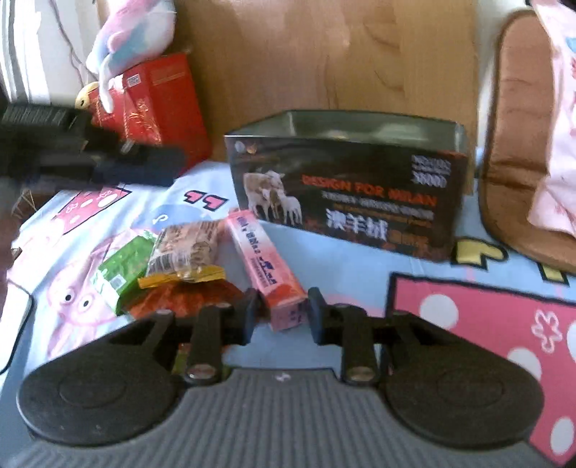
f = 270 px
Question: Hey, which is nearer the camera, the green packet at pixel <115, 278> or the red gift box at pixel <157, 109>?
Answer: the green packet

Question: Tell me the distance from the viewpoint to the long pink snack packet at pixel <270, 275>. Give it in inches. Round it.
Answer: 6 inches

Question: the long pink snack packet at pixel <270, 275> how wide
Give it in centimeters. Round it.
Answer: 2 centimeters

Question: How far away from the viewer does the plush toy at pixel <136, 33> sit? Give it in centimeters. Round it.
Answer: 26 centimeters

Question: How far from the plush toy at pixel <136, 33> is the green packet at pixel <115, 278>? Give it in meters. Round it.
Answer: 0.33 meters

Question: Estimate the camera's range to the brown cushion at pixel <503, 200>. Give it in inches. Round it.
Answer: 8 inches

